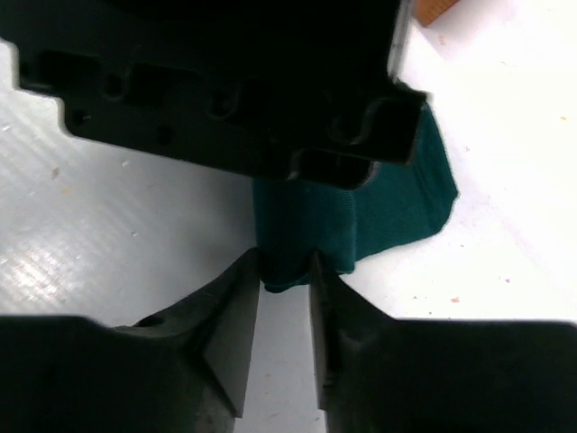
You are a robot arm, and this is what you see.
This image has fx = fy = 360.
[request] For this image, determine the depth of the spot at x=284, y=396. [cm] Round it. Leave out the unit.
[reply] 16
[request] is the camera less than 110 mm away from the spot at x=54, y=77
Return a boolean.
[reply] True
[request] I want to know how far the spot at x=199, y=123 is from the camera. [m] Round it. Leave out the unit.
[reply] 0.06
